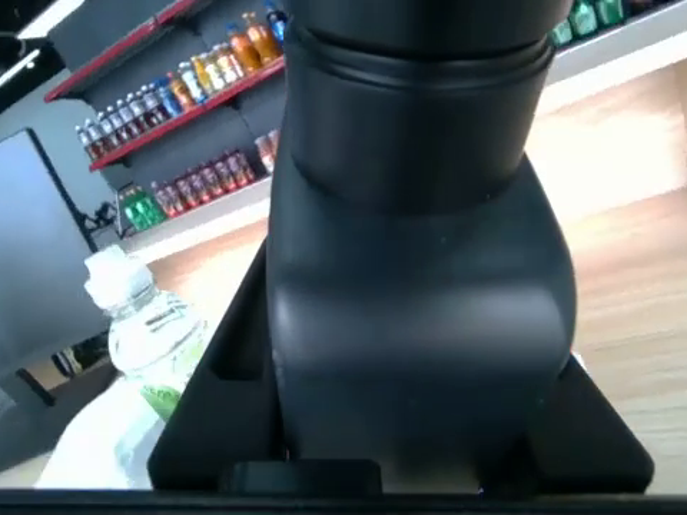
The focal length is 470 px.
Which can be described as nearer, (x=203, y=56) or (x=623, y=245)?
(x=623, y=245)

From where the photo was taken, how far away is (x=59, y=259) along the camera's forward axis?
64.1 cm

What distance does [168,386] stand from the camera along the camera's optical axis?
11.31 inches

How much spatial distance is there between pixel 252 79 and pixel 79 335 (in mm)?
1483

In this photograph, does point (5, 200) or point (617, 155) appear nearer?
point (617, 155)

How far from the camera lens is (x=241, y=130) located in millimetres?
2257

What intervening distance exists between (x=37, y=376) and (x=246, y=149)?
1650 millimetres

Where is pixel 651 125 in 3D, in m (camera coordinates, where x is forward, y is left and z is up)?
(0.487, -0.319, 0.137)

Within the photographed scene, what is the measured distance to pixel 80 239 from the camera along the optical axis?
63.0 cm

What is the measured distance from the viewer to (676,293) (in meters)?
0.376

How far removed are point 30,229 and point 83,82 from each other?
1.760 metres

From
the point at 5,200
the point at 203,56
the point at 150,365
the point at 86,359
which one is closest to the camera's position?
the point at 150,365

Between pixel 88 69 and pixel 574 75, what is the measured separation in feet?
7.035

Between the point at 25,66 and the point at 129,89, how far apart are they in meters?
2.662

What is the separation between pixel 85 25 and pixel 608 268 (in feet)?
7.851

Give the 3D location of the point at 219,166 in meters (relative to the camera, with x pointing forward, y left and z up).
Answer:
(2.146, 0.566, 0.416)

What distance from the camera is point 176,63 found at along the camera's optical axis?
201.1 cm

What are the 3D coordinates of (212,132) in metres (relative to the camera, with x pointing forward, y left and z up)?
(2.276, 0.636, 0.609)

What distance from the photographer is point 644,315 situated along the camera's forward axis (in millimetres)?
373

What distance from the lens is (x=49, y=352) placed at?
2.246 ft

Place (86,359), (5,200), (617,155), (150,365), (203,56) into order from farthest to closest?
(203,56) > (86,359) > (5,200) > (617,155) > (150,365)

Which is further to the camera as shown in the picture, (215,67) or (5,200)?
(215,67)

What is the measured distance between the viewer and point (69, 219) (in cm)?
62.6
